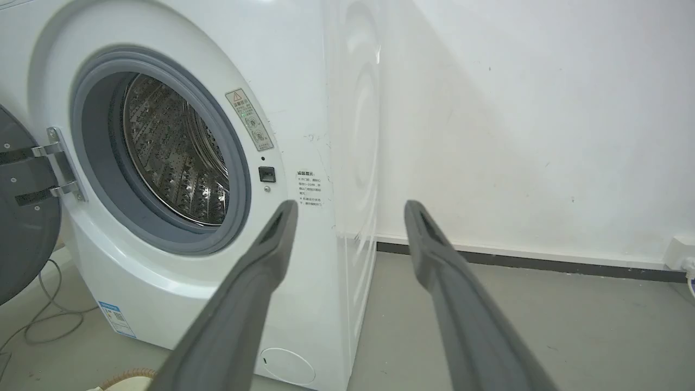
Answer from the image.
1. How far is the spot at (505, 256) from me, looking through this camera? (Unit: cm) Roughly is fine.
84 cm.
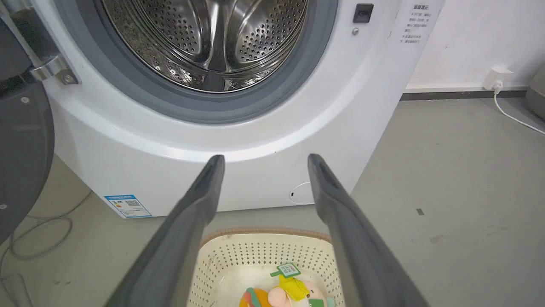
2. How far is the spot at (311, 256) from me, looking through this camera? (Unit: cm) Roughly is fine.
43 cm.
